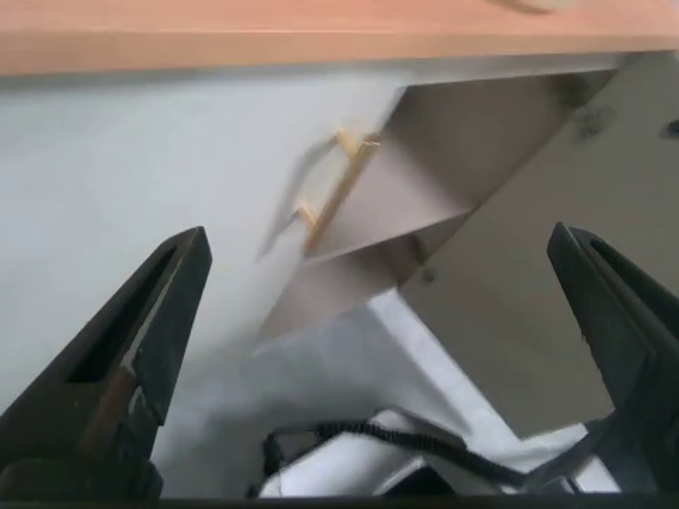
[INFO] the spot at (525, 436) range from camera: 35 in
[INFO] farther from viewpoint the spot at (208, 38) vs the spot at (652, 252): the spot at (652, 252)
[INFO] the spot at (562, 89) depth estimate: 24 in
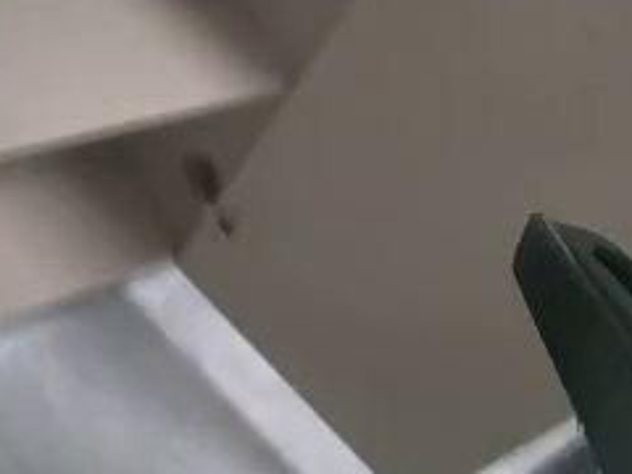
[INFO] the spot at (127, 306) range from camera: 40 in
[INFO] farther from viewpoint the spot at (204, 333) vs the spot at (551, 11): the spot at (204, 333)
[INFO] the spot at (104, 119) depth estimate: 27 in
